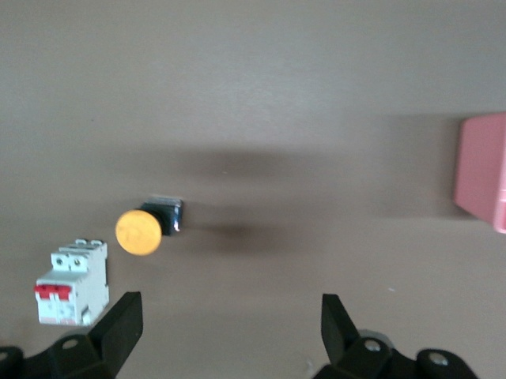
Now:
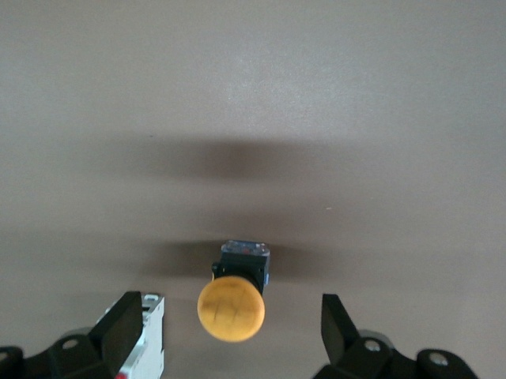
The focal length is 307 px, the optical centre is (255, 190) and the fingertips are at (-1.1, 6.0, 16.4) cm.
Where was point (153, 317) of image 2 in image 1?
[96, 255]
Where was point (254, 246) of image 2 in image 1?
[170, 201]
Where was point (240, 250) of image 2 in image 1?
[158, 202]
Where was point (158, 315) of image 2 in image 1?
[101, 255]
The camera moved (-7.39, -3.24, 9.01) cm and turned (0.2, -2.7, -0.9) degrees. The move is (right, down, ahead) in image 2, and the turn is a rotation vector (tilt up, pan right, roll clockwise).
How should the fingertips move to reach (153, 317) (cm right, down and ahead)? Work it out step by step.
Same point in image 1: (96, 255)
Lens distortion: small
Without the rotation = (96, 255) rotated by (-0.2, 2.7, 0.9) degrees = (113, 252)
Disparity in y = 252 − 317 = -65 px
Pixels from centre = 252 − 190 = 62 px
Depth = (focal length × move down − pixels from centre × move ahead) / disparity = (307 × (-3.24) − 62 × 9.01) / (-65) = (-994.68 − 558.62) / (-65) = -1553.3 / (-65) = 23.9 cm
Right of the camera ≈ -7.9 cm
Down from the camera ≈ 10.0 cm
From the fingertips = (right, down, depth) − fingertips = (-7.9, 10.0, 23.9) − (-1.1, 6.0, 16.4) = (-6.8, 4.0, 7.5) cm
Would closing now pinch that exact spot? no
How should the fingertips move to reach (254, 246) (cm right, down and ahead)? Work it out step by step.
Same point in image 1: (170, 201)
Lens distortion: small
Without the rotation = (170, 201) rotated by (-0.2, 2.7, 0.9) degrees = (185, 201)
Disparity in x = 185 − 254 = -69 px
Pixels from centre = 185 − 255 = -70 px
Depth = (focal length × move right − pixels from centre × move ahead) / disparity = (307 × (-7.39) − (-70) × 9.01) / (-69) = (-2268.73 − (-630.7)) / (-69) = -1638.03 / (-69) = 23.7 cm
Right of the camera = (x − centre x) × depth / focal length = (254 − 255) × 23.7 / 307 = -0.1 cm
Down from the camera = (y − centre y) × depth / focal length = (246 − 190) × 23.7 / 307 = 4.3 cm
From the fingertips = (right, down, depth) − fingertips = (-0.1, 4.3, 23.7) − (-1.1, 6.0, 16.4) = (1.0, -1.7, 7.3) cm
Would closing now pinch that exact spot? no
